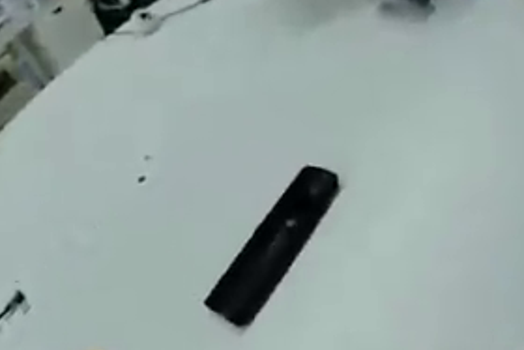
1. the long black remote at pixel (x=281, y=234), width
About 4 cm
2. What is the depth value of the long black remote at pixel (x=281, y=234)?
About 31 cm
